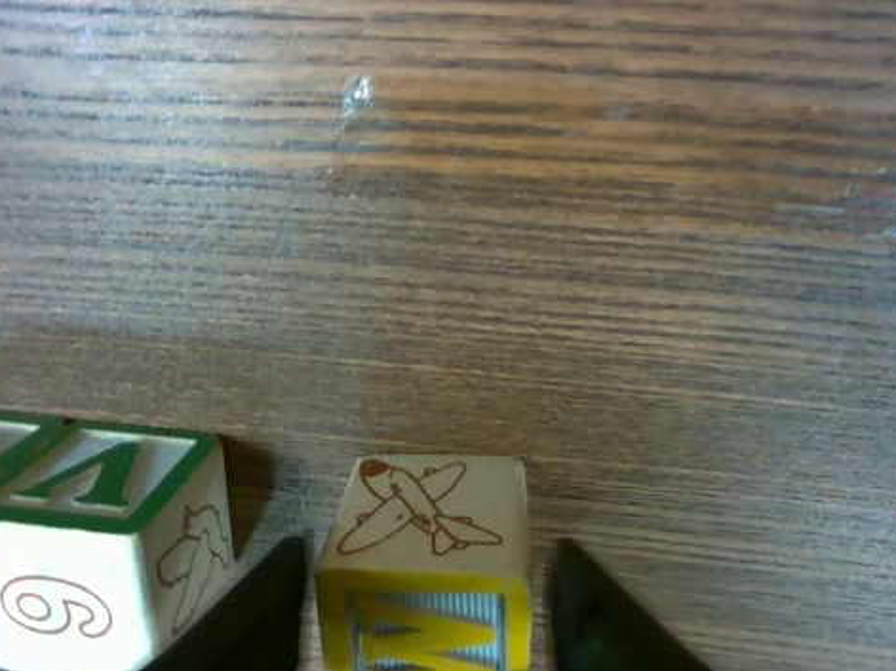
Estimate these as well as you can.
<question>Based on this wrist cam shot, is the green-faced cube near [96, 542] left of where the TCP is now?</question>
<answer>Yes.</answer>
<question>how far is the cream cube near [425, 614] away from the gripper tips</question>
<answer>Roughly 1.3 cm.</answer>
